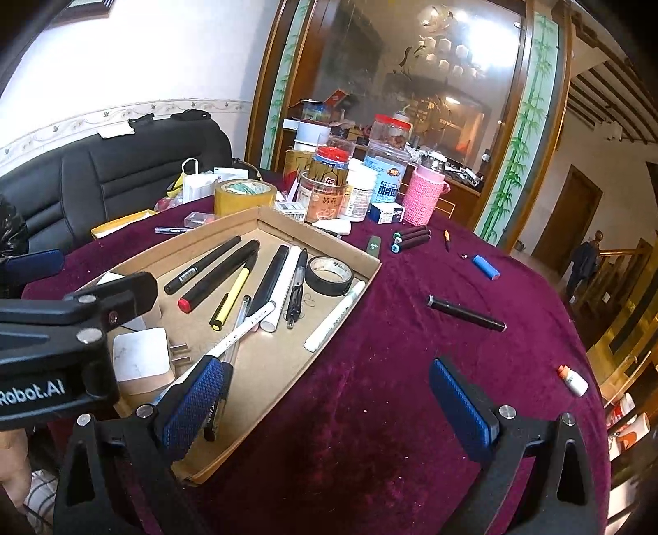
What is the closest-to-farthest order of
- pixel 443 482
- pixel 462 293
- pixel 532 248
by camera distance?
1. pixel 443 482
2. pixel 462 293
3. pixel 532 248

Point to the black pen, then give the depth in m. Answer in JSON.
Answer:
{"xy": [466, 313], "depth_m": 0.313}

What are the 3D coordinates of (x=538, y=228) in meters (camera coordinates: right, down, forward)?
(3.808, -0.984, 3.239)

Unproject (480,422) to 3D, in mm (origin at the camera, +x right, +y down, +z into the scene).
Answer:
(49, 44, 60)

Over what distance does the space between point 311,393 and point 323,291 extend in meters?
0.13

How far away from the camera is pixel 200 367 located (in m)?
0.09

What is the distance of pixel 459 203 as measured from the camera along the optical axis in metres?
1.11

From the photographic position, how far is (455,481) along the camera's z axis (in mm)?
140

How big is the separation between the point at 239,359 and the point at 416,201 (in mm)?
506

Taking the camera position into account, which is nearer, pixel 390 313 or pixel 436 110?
pixel 390 313

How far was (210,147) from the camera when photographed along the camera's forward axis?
1.19 meters

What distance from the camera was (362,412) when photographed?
18.6 cm

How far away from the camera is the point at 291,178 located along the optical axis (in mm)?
449

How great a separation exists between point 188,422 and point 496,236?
157.8 cm

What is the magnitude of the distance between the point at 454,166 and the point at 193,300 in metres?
1.36

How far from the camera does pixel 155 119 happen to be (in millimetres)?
950

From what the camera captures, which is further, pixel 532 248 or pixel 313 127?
pixel 532 248

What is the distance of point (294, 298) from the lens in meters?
0.26
